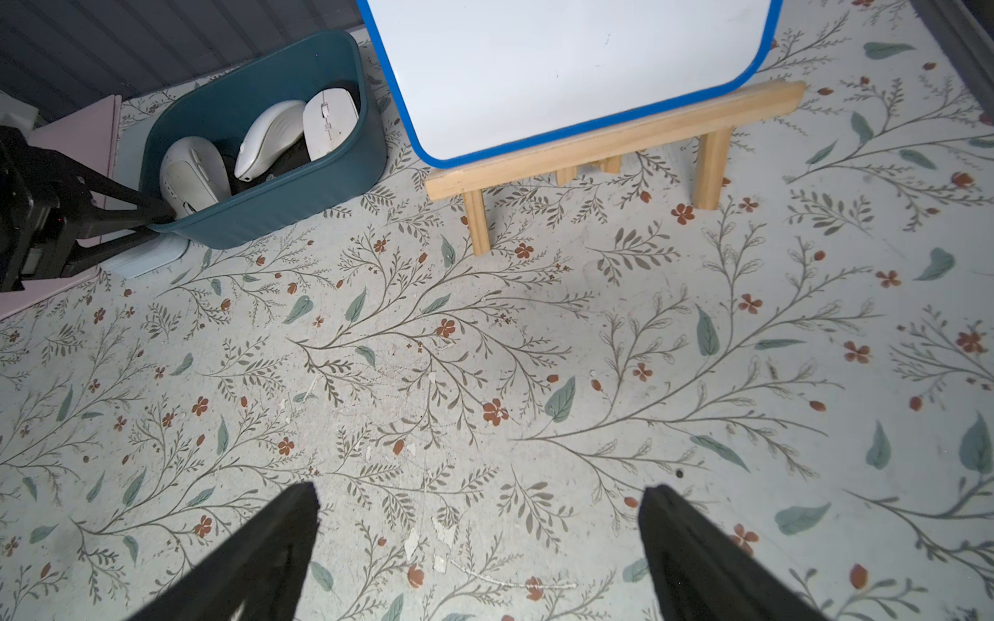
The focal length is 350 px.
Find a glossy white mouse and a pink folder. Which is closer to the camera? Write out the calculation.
Glossy white mouse: at (194, 186), depth ≈ 33.3 cm
Pink folder: at (81, 134), depth ≈ 50.2 cm
Depths: 33.3 < 50.2
Closer to the camera: glossy white mouse
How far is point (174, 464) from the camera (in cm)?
30.9
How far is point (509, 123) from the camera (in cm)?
21.9
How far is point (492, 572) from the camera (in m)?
0.231
